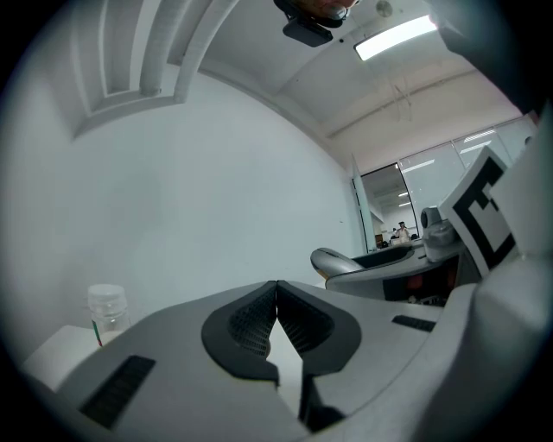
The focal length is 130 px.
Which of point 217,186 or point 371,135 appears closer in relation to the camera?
point 217,186

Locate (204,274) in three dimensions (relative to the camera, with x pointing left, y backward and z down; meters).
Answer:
(0.333, -0.523, 0.254)

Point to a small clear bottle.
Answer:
(107, 312)

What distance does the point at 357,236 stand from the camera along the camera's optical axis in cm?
196.2

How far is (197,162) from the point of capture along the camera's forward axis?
60.2 cm

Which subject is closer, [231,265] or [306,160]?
[231,265]

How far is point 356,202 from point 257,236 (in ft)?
7.615

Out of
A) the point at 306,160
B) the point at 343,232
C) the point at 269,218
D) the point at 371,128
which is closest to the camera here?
the point at 269,218

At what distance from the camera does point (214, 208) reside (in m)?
0.627

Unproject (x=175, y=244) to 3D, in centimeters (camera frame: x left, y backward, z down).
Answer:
(43.7, -47.4, 10.9)

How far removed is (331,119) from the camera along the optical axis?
7.773ft

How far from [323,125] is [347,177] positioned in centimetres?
134.9

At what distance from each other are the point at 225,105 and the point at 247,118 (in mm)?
211

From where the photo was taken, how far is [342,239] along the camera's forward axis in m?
1.554

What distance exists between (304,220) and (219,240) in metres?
0.720

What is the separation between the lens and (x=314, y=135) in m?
2.187

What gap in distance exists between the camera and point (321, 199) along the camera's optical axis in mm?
1396

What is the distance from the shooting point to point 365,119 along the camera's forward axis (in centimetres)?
210.0
